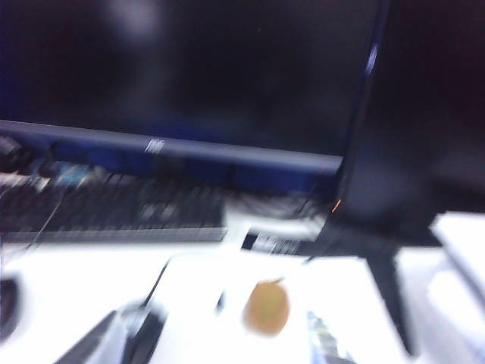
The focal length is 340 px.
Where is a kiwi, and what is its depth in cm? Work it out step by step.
Pixel: (267, 307)
Edges: (248, 298), (288, 314)
Size in the image = sqrt((288 - 248)^2 + (314 - 298)^2) = 43 px
True size ≈ 5.0 cm
Depth = focal length * true size / size in the image = 340 * 5.0 / 43 = 39.5 cm
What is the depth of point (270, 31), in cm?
45.6
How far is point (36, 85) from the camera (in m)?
0.512
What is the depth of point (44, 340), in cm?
38.3
